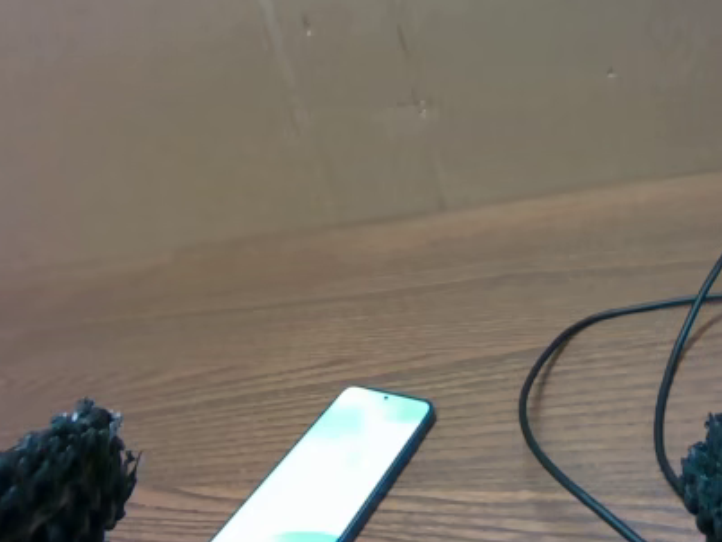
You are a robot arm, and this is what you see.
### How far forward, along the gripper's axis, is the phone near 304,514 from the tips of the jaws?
15.0 cm

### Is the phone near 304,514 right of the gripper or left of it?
left

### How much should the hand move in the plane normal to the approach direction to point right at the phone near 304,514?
left 6.4 cm; down 20.3 cm

